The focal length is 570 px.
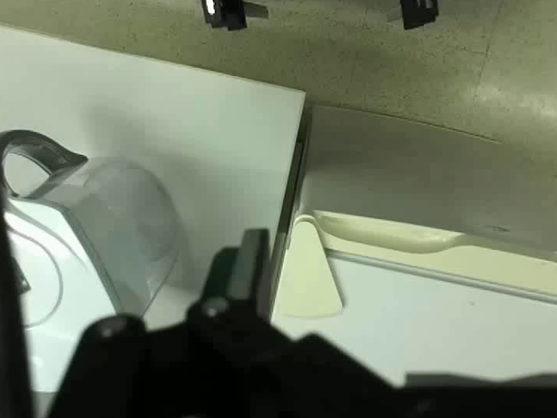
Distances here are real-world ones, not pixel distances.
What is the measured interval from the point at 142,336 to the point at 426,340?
21.13 inches

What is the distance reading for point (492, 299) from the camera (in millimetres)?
576

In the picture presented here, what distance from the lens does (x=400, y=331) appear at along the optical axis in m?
0.600

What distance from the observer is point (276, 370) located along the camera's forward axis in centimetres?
9.2

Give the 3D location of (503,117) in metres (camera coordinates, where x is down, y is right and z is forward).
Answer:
(-0.235, 0.578, 1.417)

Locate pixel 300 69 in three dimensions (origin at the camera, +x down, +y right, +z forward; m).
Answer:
(-0.354, 0.056, 1.428)

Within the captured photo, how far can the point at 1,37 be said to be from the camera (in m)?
0.724

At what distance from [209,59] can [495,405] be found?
142.4 cm

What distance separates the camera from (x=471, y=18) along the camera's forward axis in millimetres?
1353

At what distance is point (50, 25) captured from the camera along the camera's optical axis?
1.453m

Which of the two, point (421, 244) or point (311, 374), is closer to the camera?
point (311, 374)

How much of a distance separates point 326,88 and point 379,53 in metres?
0.159

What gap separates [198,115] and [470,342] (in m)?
0.421

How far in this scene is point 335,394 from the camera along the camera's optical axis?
86mm

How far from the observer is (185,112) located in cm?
72.6

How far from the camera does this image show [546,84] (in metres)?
1.382

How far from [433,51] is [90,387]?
142.0 centimetres

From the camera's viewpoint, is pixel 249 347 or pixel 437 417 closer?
pixel 437 417

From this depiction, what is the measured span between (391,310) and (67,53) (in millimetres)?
500

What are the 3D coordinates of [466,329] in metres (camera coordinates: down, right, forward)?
(0.127, 0.199, 0.592)

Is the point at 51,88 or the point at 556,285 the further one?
the point at 51,88

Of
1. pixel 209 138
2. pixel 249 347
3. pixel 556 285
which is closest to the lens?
pixel 249 347

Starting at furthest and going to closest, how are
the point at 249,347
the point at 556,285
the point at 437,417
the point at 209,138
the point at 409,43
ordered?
the point at 409,43 > the point at 209,138 > the point at 556,285 > the point at 249,347 > the point at 437,417
